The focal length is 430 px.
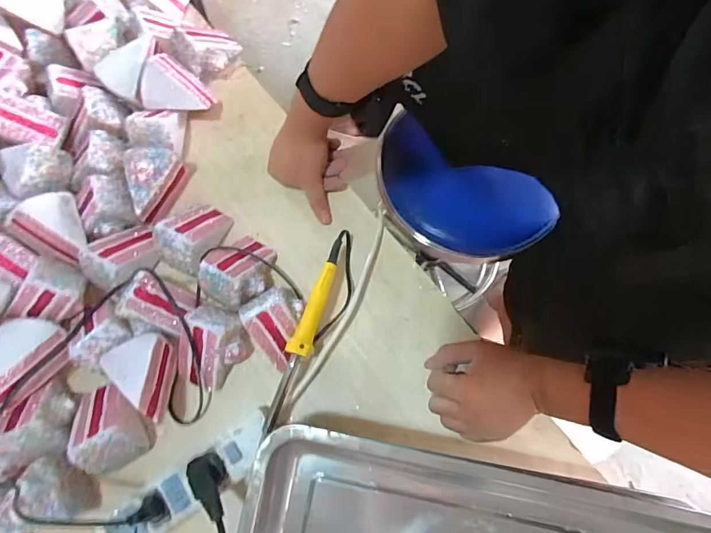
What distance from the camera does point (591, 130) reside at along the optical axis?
43.1cm

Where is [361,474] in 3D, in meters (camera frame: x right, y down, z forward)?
(0.006, 0.207, 0.428)

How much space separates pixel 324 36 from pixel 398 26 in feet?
0.296

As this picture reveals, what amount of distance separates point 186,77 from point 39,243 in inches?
10.96

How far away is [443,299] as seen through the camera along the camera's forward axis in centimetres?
52.6

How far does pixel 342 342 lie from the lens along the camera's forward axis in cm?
50.2

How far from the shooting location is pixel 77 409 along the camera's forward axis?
0.456 meters

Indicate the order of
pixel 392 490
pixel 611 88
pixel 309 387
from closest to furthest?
pixel 611 88
pixel 392 490
pixel 309 387

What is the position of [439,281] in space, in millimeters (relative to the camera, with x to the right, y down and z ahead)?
(230, 40, 1179)

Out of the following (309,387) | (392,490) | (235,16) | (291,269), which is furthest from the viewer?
(235,16)

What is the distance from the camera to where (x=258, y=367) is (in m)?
0.502

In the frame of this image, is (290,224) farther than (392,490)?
Yes

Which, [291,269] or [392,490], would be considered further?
[291,269]

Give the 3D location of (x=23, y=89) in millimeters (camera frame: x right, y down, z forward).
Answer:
(-434, -231, 561)

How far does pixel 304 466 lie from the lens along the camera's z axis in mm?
427

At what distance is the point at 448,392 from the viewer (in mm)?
449

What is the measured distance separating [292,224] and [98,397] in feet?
0.974

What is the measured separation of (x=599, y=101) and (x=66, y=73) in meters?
0.638

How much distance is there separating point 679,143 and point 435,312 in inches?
11.20

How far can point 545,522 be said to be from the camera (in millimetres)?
412

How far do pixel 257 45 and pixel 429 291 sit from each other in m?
1.363

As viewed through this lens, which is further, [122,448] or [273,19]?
[273,19]

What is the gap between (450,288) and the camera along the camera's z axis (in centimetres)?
116.9
